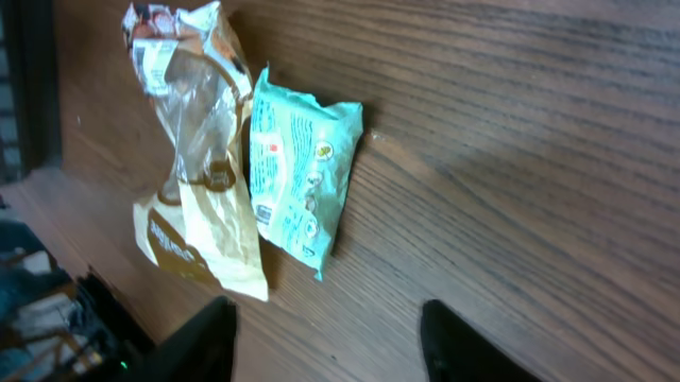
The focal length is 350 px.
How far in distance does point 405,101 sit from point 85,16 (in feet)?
1.16

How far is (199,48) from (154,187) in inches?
7.03

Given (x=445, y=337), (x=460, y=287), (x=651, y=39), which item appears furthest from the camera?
(x=460, y=287)

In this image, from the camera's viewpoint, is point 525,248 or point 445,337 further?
point 525,248

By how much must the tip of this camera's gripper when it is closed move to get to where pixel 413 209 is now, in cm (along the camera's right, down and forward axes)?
(4.6, -2.3, 11.0)

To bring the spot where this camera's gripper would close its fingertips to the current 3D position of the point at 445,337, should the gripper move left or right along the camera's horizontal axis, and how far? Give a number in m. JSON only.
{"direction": "right", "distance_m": 0.025}

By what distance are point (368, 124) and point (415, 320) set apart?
0.422 ft

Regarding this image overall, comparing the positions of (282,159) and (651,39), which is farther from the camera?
(282,159)

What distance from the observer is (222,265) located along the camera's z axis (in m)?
0.26

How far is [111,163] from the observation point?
38.5cm

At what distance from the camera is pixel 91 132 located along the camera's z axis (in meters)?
0.39

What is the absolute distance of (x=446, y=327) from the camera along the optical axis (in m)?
0.08

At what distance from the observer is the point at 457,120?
181 mm

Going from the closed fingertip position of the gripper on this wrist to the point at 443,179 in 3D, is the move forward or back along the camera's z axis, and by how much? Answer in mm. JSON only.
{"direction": "forward", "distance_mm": 97}

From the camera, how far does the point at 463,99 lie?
0.582ft

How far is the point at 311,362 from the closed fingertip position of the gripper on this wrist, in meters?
0.22

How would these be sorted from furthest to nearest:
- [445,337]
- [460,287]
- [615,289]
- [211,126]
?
[211,126] > [460,287] > [615,289] > [445,337]

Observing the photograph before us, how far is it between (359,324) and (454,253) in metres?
0.09

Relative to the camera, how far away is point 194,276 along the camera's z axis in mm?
291

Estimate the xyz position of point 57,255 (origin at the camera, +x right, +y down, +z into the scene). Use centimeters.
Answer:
(-43.8, 10.3, 53.6)

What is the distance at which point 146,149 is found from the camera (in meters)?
0.34

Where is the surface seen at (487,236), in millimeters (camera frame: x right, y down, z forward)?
(81, 25, 186)

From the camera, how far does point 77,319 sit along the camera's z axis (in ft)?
1.50

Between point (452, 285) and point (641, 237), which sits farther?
point (452, 285)

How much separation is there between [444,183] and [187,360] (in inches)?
6.29

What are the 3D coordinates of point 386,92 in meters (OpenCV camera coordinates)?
(0.028, -0.056, 0.198)

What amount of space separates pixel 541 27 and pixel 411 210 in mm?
111
